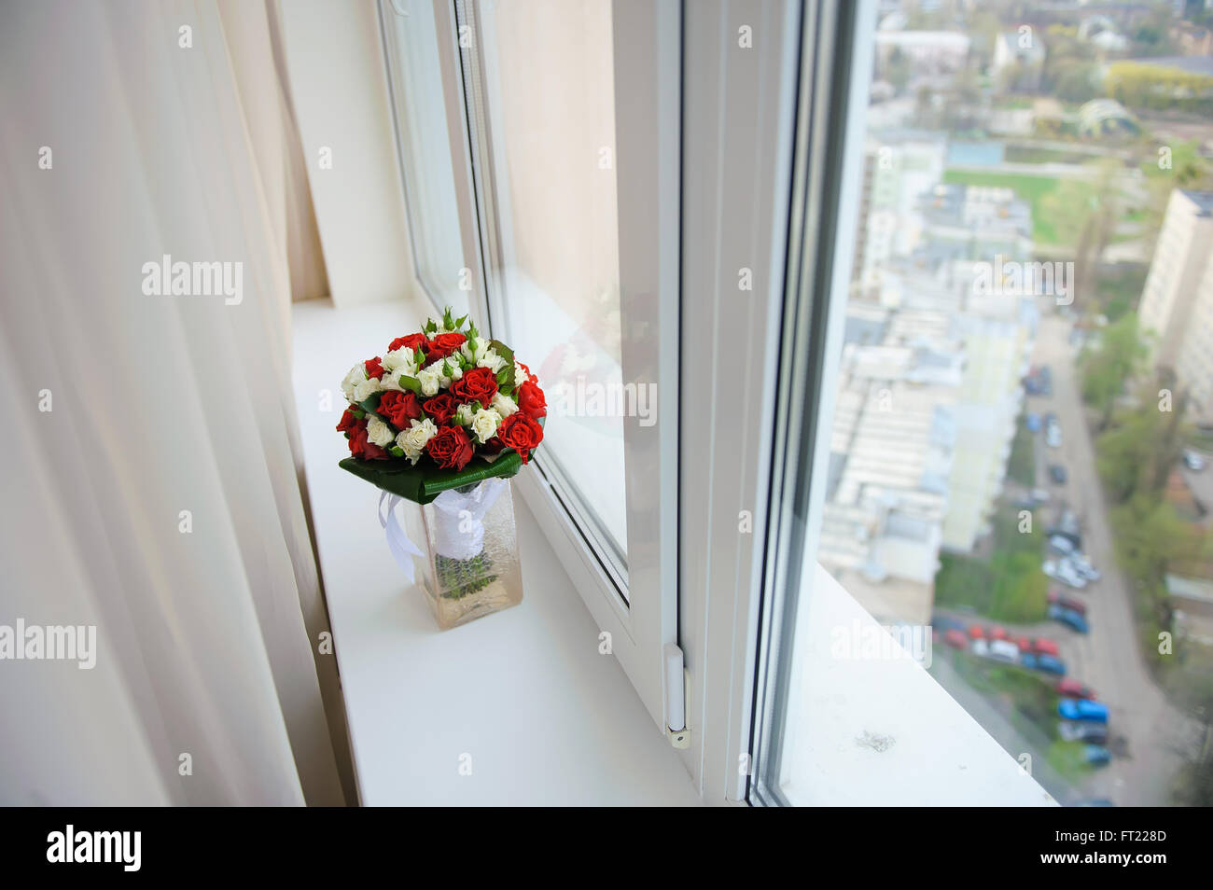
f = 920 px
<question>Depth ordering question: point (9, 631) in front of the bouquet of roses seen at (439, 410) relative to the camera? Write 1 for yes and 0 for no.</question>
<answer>1</answer>
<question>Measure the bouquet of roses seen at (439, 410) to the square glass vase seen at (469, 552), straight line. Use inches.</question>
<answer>Somewhere around 7.2 inches.</answer>
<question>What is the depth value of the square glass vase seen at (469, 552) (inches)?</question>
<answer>The depth is 40.0 inches.</answer>
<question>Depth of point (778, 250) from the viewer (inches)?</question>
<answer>Somewhere near 23.7 inches.</answer>
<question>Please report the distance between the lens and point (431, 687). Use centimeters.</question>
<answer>Somewhere near 99.7 centimeters.</answer>
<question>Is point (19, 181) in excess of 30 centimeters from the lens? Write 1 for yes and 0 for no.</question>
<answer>1</answer>
